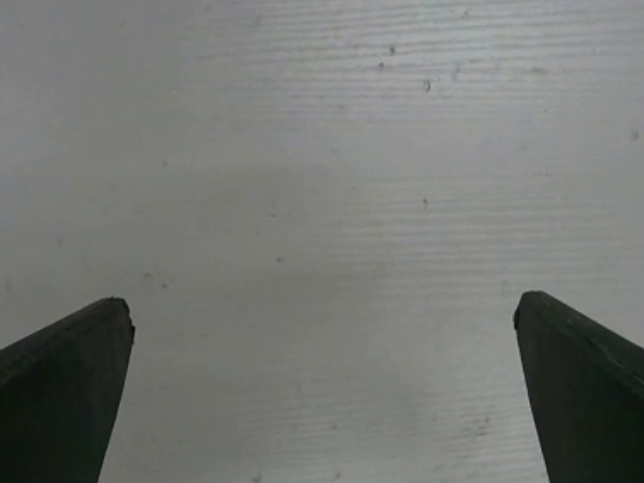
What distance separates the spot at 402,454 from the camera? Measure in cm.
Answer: About 27.5 centimetres from the camera.
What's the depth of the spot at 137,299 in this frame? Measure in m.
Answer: Maybe 0.259 metres.
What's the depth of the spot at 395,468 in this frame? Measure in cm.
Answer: 27.6 centimetres or so.
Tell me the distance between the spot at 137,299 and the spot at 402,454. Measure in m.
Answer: approx 0.122 metres
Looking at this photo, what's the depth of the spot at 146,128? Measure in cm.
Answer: The depth is 24.9 centimetres.
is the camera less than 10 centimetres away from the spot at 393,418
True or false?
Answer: false
